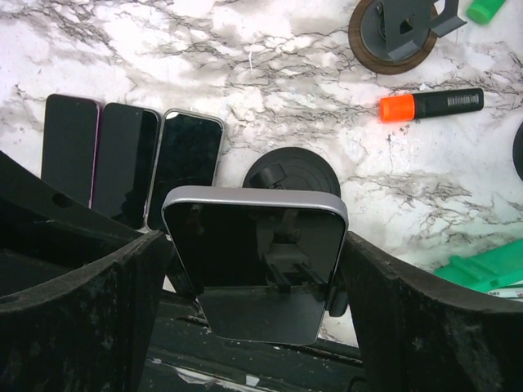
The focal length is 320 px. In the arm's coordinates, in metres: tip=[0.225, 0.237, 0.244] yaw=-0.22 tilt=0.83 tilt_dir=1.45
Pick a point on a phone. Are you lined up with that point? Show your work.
Phone: pixel (129, 130)
Going straight down, the gripper lands at: (251, 240)
Offset right in the picture ≈ -0.178 m
Offset up in the picture ≈ 0.093 m
Picture right, in the arm's axes = (cos(yaw), sin(yaw)) = (cos(-0.22), sin(-0.22)) = (0.976, -0.218)
Picture up, in the arm's axes = (-sin(yaw), cos(yaw)) = (0.218, 0.976)
Move = offset right × picture right + offset up × picture up = -0.178 × (0.976, -0.218) + 0.093 × (0.218, 0.976) = (-0.153, 0.130) m
Goal = tip + move = (0.225, 0.237) + (-0.153, 0.130) = (0.072, 0.367) m
Distance to move = √((-0.153)² + 0.130²) = 0.201 m
Lined up (within 0.02 m)? 0.201 ≥ 0.02, so no
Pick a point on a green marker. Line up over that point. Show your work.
Green marker: pixel (482, 15)
Going straight down, the gripper lands at: (251, 240)
Offset right in the picture ≈ 0.210 m
Offset up in the picture ≈ 0.197 m
Picture right, in the arm's axes = (cos(yaw), sin(yaw)) = (cos(-0.22), sin(-0.22)) = (0.976, -0.218)
Picture up, in the arm's axes = (-sin(yaw), cos(yaw)) = (0.218, 0.976)
Move = offset right × picture right + offset up × picture up = 0.210 × (0.976, -0.218) + 0.197 × (0.218, 0.976) = (0.248, 0.146) m
Goal = tip + move = (0.225, 0.237) + (0.248, 0.146) = (0.473, 0.383) m
Distance to move = √(0.248² + 0.146²) = 0.288 m
Already lined up (within 0.02 m)? 0.288 ≥ 0.02, so no
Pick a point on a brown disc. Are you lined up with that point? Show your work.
Brown disc: pixel (384, 67)
Going straight down, the gripper lands at: (251, 240)
Offset right in the picture ≈ 0.115 m
Offset up in the picture ≈ 0.152 m
Picture right, in the arm's axes = (cos(yaw), sin(yaw)) = (cos(-0.22), sin(-0.22)) = (0.976, -0.218)
Picture up, in the arm's axes = (-sin(yaw), cos(yaw)) = (0.218, 0.976)
Move = offset right × picture right + offset up × picture up = 0.115 × (0.976, -0.218) + 0.152 × (0.218, 0.976) = (0.145, 0.123) m
Goal = tip + move = (0.225, 0.237) + (0.145, 0.123) = (0.370, 0.360) m
Distance to move = √(0.145² + 0.123²) = 0.190 m
Lined up (within 0.02 m)? 0.190 ≥ 0.02, so no
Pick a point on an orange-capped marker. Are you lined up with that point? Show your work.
Orange-capped marker: pixel (400, 108)
Going straight down, the gripper lands at: (251, 240)
Offset right in the picture ≈ 0.128 m
Offset up in the picture ≈ 0.105 m
Picture right, in the arm's axes = (cos(yaw), sin(yaw)) = (cos(-0.22), sin(-0.22)) = (0.976, -0.218)
Picture up, in the arm's axes = (-sin(yaw), cos(yaw)) = (0.218, 0.976)
Move = offset right × picture right + offset up × picture up = 0.128 × (0.976, -0.218) + 0.105 × (0.218, 0.976) = (0.148, 0.075) m
Goal = tip + move = (0.225, 0.237) + (0.148, 0.075) = (0.373, 0.312) m
Distance to move = √(0.148² + 0.075²) = 0.166 m
Lined up (within 0.02 m)? 0.166 ≥ 0.02, so no
